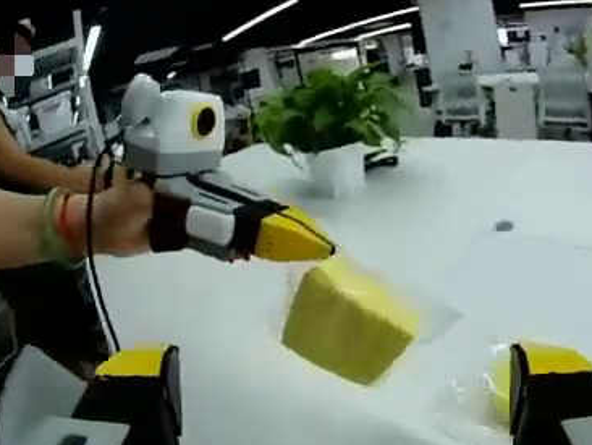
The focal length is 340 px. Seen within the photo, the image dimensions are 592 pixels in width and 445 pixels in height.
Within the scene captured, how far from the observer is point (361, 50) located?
5.097 m

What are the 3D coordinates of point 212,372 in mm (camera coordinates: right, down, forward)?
(-113, 196, 406)

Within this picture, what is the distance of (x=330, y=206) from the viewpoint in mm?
821

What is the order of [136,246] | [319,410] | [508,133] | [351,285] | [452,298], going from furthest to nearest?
[508,133] > [452,298] > [319,410] > [136,246] > [351,285]

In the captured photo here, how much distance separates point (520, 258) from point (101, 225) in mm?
523

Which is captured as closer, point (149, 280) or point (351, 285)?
point (351, 285)

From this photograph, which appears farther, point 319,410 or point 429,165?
point 429,165

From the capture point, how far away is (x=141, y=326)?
0.547 metres

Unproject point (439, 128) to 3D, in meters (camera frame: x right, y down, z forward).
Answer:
(1.561, -1.032, 3.413)

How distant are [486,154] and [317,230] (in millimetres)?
847

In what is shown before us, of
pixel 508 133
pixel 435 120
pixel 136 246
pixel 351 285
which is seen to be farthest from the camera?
pixel 435 120

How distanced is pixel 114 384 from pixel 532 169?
0.895 m

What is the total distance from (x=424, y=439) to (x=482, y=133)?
327.7 centimetres

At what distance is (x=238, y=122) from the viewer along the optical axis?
18.887 feet

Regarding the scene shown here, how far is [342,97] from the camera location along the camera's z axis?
738 mm

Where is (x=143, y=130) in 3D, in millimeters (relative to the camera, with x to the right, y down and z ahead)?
(-117, -67, 233)

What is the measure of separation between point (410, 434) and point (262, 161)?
55.39 inches

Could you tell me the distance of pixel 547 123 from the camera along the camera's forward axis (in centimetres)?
232.4

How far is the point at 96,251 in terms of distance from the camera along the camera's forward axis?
0.892ft

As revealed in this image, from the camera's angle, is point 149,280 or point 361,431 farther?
point 149,280

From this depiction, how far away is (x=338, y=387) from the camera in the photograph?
33.7cm

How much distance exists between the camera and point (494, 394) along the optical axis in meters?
0.232

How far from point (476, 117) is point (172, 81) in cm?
494.0
